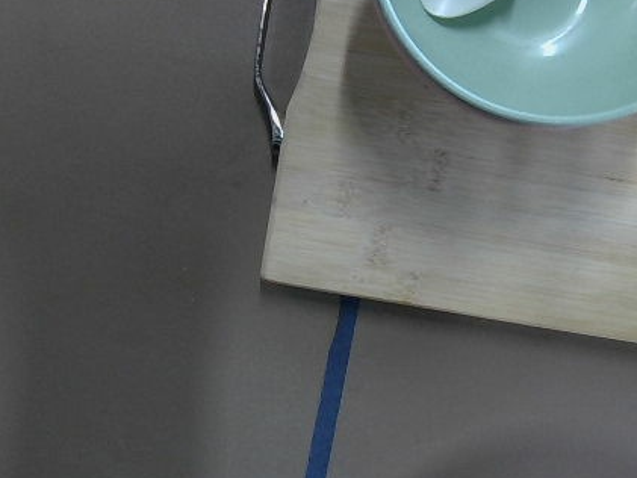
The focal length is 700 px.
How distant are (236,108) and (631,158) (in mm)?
181

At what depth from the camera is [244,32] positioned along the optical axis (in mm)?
318

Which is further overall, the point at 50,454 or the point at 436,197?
the point at 50,454

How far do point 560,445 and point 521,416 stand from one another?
2.4 centimetres

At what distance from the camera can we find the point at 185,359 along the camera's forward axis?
0.33m

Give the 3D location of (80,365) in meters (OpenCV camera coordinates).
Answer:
(-0.109, 0.058, 0.329)

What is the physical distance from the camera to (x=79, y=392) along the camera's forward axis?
330mm

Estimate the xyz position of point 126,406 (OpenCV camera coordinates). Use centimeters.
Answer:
(-8.9, 7.7, 33.1)

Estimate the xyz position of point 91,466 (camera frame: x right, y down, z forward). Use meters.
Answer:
(-0.105, 0.105, 0.333)

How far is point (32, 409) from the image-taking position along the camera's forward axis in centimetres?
33.1

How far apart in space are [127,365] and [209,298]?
0.05 m

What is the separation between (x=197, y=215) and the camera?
0.32 metres

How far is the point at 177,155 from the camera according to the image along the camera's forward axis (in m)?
0.32

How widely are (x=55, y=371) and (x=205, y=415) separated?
0.07 meters

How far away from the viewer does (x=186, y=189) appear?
1.060ft

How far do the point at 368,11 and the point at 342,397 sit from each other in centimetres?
17.6

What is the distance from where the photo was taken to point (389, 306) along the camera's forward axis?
0.33 metres

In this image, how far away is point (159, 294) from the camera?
1.072 feet

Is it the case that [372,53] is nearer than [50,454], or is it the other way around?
[372,53]

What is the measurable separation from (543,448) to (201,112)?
225 mm
